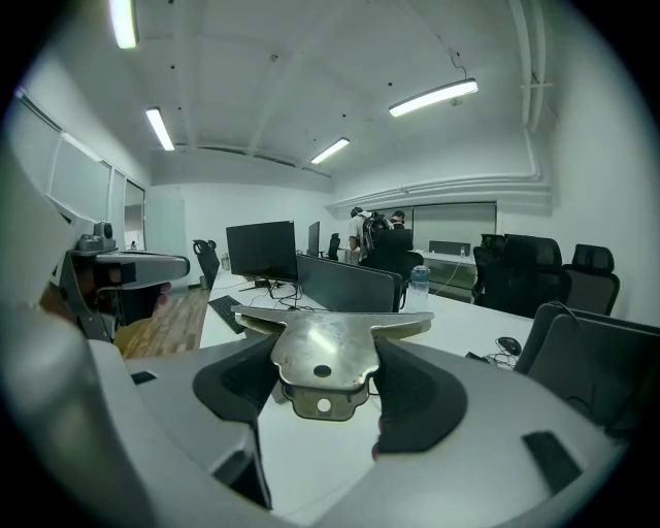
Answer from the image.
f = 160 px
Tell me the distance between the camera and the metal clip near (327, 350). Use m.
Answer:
about 0.078 m
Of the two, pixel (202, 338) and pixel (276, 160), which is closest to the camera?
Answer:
pixel (202, 338)
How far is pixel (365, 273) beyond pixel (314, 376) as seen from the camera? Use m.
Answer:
about 0.461 m
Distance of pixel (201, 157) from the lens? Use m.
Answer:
about 2.745 m
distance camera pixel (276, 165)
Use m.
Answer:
about 3.964 m
